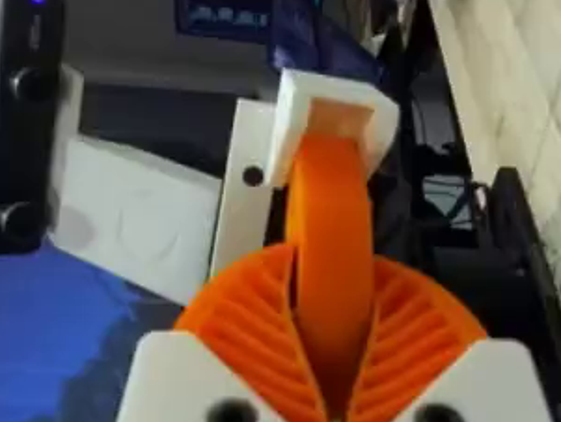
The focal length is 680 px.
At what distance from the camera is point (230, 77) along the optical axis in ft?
9.244

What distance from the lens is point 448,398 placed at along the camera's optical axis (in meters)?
0.114

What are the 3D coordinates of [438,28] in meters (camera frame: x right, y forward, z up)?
(0.170, 0.728, 0.195)

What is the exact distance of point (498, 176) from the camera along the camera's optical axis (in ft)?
1.569

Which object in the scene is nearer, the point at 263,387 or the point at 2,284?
the point at 263,387

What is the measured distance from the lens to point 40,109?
1.008ft

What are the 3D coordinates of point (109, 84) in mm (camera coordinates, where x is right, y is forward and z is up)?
(-685, 2793, 505)

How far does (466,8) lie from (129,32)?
7.389ft

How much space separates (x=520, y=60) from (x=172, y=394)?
0.437m

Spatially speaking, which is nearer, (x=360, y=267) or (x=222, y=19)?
(x=360, y=267)

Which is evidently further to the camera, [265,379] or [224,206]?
[224,206]

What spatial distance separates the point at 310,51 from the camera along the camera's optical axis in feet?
3.120

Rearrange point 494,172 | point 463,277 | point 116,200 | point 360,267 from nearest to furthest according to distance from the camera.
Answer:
point 360,267, point 116,200, point 463,277, point 494,172

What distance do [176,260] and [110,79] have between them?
8.669ft

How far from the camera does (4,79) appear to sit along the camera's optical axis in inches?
11.85

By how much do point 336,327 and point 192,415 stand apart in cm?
4.0

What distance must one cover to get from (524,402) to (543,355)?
0.937 feet

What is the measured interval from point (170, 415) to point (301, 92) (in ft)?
0.294

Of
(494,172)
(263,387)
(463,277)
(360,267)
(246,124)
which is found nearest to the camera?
(263,387)

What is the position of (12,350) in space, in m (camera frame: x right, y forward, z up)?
(-0.839, 2.173, -0.437)

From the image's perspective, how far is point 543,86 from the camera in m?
0.441

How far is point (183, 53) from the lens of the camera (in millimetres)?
2765

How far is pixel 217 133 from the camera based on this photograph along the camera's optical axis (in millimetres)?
2699
